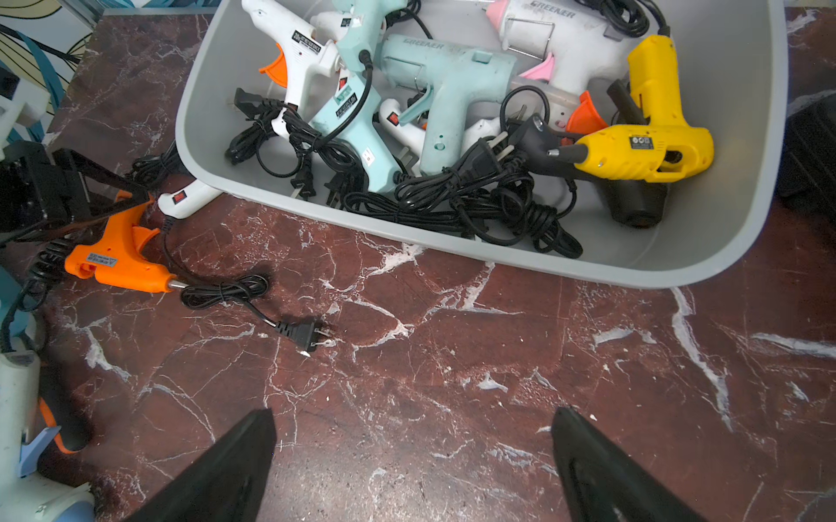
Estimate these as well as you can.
If the storage box at 729,37 were picked up and set down at the orange glue gun at 111,259, it would have traveled across the image to the left.
Toward the storage box at 729,37, the orange glue gun at 111,259 must move in the image in this vertical direction: up.
